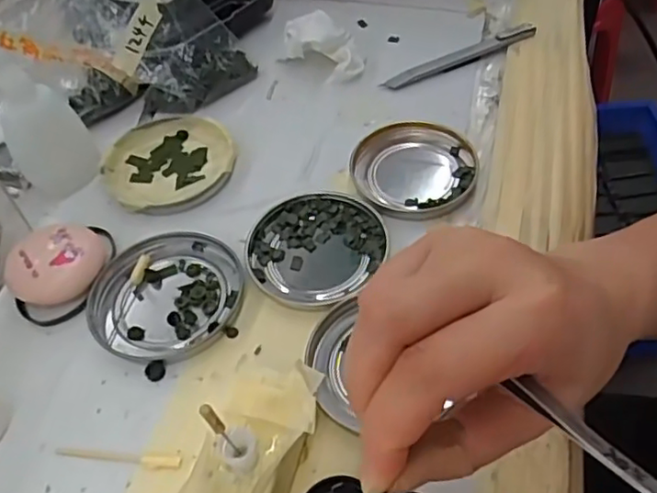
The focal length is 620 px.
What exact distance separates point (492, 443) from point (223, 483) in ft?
0.383

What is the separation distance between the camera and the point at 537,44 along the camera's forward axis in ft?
1.510

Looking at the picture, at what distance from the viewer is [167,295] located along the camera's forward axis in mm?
356

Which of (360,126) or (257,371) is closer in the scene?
(257,371)

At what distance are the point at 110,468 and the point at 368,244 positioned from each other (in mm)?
170

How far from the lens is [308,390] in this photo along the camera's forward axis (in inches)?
10.85

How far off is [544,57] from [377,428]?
368 millimetres

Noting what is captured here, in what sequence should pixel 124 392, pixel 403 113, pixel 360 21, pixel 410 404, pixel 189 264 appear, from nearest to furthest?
pixel 410 404, pixel 124 392, pixel 189 264, pixel 403 113, pixel 360 21

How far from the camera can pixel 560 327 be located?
178 millimetres

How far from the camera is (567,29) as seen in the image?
47.4cm

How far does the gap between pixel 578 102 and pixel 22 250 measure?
355 mm

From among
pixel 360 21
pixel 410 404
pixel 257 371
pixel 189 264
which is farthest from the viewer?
pixel 360 21

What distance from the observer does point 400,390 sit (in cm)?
17.6

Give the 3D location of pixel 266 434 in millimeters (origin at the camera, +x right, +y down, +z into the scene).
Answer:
(-25, 79, 268)

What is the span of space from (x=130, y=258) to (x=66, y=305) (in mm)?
40

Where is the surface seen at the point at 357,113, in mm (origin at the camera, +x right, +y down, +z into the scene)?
(22, -93, 433)

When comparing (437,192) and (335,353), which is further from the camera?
(437,192)

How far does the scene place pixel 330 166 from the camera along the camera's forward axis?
0.409 metres

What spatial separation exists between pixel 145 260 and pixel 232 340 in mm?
72

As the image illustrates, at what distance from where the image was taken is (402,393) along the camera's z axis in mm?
175

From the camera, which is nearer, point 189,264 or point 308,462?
point 308,462

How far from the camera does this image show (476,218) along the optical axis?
36.8 centimetres

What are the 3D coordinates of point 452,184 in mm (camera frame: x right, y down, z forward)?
(79, -39, 383)
